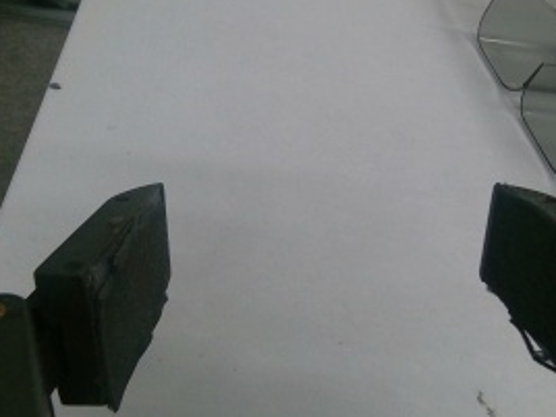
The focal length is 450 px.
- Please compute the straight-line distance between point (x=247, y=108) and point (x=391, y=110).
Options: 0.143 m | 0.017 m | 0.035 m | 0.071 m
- 0.071 m
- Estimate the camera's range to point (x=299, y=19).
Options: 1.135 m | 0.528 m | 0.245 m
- 0.245 m
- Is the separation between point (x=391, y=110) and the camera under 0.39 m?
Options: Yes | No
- Yes
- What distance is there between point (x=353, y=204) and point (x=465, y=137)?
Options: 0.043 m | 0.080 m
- 0.080 m
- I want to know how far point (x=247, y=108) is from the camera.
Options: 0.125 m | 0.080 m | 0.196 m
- 0.196 m
